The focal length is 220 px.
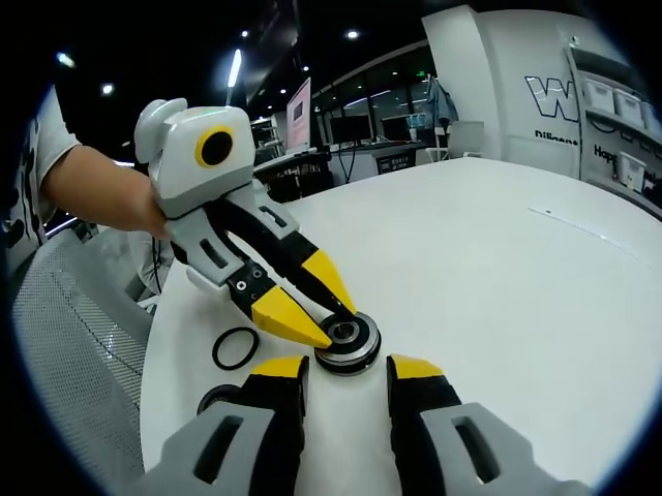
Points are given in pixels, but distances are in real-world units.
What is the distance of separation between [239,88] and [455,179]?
14.146ft

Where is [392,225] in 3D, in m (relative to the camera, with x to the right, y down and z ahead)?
(0.071, -0.040, 0.296)

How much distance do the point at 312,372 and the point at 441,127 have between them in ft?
8.174

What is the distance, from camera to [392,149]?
188.9 centimetres

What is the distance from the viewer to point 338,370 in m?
0.117

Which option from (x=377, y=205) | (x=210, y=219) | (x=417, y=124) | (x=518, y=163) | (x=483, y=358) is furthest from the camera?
(x=417, y=124)

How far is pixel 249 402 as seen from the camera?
6.1 cm

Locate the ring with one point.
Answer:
(236,348)

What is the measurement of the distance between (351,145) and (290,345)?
265.2cm

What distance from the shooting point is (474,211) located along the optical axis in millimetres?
293

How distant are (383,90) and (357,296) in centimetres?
430.4

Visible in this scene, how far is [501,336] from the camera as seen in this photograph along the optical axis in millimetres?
112

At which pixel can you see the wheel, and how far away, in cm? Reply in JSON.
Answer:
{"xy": [352, 346], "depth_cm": 11.9}

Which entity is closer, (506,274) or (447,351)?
(447,351)

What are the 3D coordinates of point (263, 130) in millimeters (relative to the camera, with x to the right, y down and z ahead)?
(-1664, -2665, 3965)

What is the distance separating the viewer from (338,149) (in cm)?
229.4

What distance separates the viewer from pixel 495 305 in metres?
0.136

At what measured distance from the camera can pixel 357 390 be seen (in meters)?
0.109

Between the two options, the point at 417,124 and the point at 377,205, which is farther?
the point at 417,124
